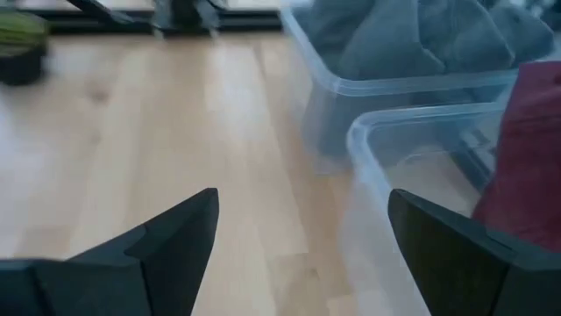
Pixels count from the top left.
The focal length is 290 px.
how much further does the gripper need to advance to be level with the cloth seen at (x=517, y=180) approximately 11.2 cm
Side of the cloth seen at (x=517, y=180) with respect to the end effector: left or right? right
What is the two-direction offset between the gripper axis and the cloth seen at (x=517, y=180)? right: 18.1 cm, then down: 4.1 cm
